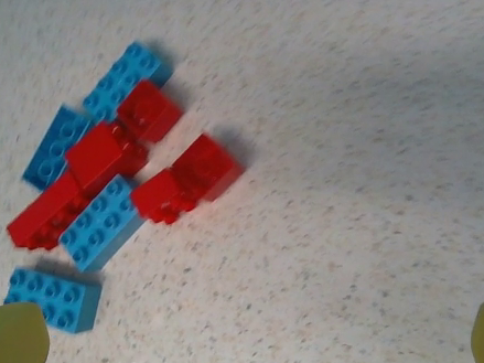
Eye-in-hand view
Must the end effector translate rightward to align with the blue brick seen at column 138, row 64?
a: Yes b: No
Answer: b
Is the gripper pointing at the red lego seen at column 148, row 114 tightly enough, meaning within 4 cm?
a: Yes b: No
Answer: b
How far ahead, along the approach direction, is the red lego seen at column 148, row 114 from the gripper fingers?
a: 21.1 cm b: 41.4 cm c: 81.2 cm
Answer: a
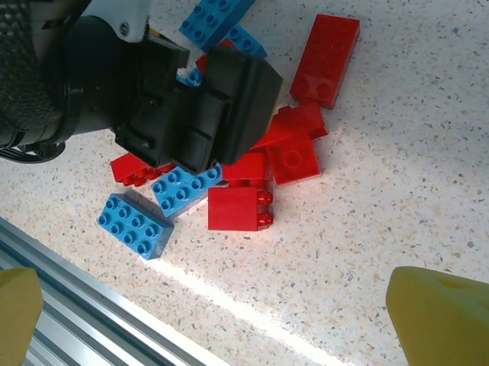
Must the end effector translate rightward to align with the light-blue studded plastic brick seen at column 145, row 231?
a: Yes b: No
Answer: b
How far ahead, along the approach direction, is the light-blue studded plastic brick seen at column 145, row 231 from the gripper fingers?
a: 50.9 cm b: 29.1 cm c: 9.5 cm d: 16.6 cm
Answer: d
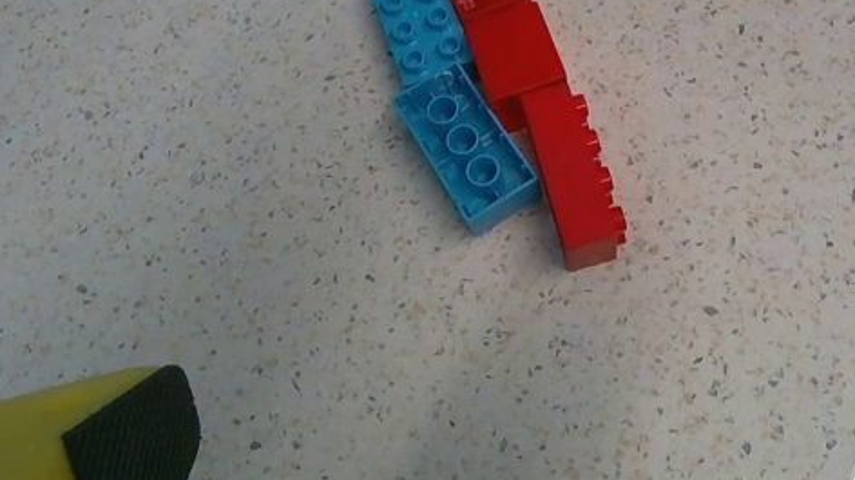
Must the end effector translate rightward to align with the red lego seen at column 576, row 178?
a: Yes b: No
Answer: a
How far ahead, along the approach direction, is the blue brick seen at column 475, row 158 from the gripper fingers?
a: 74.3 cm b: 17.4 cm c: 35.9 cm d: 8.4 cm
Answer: b
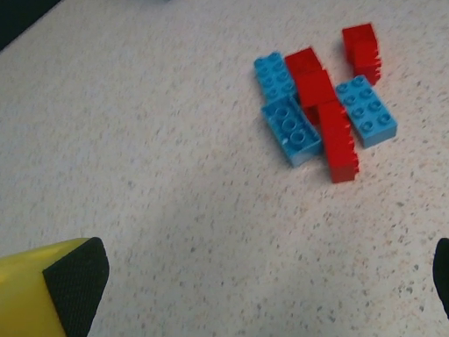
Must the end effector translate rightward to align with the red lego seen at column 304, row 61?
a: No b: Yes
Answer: b
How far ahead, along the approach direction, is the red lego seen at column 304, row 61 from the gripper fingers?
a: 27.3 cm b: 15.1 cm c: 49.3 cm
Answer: a
